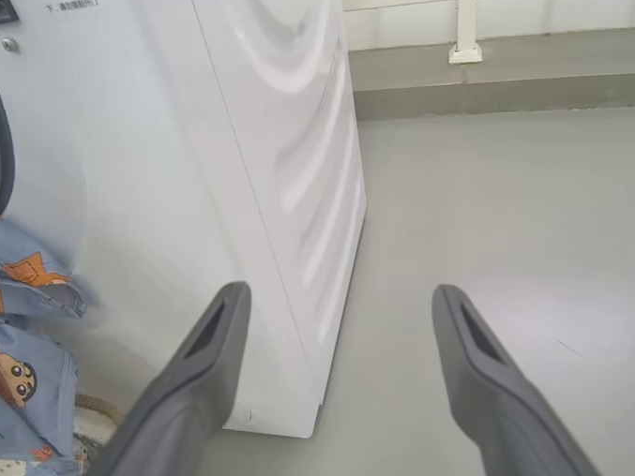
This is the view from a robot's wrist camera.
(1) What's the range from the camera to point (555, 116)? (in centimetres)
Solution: 89.4
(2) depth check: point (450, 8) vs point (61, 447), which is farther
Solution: point (450, 8)
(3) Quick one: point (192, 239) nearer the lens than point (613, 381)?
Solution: Yes.
